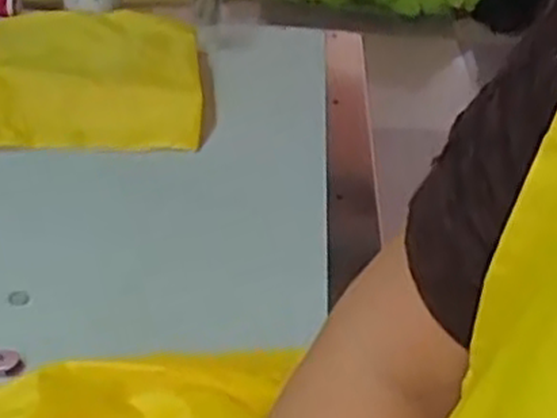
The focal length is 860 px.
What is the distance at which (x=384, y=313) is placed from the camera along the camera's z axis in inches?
14.65

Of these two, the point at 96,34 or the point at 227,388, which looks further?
the point at 96,34

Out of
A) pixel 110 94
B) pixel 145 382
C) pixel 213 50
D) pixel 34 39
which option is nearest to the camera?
pixel 145 382

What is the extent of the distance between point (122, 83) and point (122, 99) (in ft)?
0.109

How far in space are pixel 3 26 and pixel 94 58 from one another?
110mm

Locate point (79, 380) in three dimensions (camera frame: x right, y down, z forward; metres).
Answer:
(-0.109, 0.094, 0.483)

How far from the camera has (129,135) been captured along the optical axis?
87.1cm

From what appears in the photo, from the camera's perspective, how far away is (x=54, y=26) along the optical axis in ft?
3.242

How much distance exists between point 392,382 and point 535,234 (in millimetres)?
122

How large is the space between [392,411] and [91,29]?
753 millimetres

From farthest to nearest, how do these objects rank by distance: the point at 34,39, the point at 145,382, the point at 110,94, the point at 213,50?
1. the point at 213,50
2. the point at 34,39
3. the point at 110,94
4. the point at 145,382

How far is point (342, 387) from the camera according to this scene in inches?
14.48

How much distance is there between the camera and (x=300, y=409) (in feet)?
1.229

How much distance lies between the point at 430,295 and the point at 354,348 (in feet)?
0.195

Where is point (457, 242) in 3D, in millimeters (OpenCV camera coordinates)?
(65, 12, 312)

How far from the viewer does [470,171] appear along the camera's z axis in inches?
12.04

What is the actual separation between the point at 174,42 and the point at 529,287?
799 mm

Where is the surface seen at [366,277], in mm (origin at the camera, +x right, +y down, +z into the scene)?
(40, 31, 386)

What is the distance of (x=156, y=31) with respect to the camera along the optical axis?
1.024m

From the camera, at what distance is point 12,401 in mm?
473

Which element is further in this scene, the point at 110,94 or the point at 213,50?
the point at 213,50

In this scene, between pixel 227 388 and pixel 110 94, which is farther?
pixel 110 94

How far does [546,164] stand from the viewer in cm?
25.6
